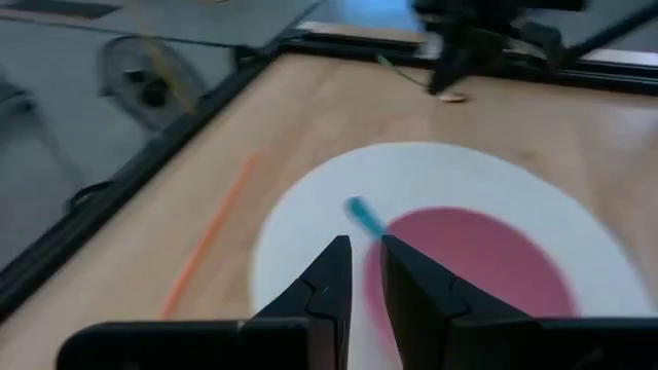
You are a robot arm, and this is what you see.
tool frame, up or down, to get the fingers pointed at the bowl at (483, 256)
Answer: For pointing at the bowl at (483, 256), the required vertical shift in the tool frame is down.
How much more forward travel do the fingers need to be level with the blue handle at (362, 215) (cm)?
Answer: Measured along the approach axis, the fingertips are short of the blue handle at (362, 215) by 14.9cm.
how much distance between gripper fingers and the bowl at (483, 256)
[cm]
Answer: The Euclidean distance from the gripper fingertips to the bowl at (483, 256) is 21.9cm.
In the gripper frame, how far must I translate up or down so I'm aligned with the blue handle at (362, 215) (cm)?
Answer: The TCP, moving up or down in the end effector's frame to center on the blue handle at (362, 215), needs to go 5.6cm down.
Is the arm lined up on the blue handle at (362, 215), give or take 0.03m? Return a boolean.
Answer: False
